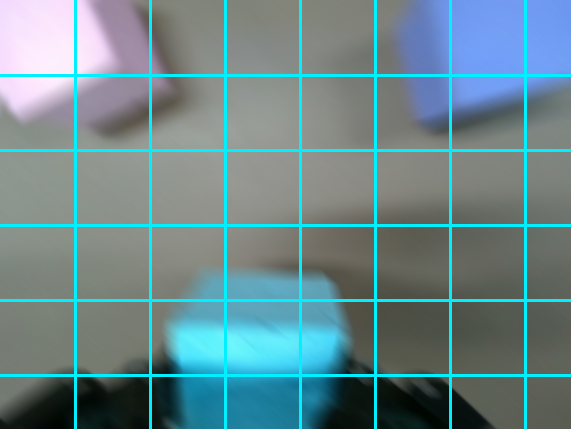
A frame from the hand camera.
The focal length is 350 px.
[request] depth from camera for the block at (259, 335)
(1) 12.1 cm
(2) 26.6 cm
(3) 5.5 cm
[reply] 1
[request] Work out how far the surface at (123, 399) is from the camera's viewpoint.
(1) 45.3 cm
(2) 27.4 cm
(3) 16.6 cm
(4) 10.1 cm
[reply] 4
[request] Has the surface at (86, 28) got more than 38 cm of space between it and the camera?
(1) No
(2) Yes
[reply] 1
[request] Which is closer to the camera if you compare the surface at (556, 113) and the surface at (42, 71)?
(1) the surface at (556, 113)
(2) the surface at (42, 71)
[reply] 2
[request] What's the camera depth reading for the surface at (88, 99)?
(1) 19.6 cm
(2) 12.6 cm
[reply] 1
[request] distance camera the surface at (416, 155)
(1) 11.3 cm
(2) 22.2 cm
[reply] 2
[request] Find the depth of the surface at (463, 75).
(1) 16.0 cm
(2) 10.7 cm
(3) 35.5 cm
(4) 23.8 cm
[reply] 1
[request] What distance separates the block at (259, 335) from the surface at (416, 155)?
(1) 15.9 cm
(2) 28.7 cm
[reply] 1
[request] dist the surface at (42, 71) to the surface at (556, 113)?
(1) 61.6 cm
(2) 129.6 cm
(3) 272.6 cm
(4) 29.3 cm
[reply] 4
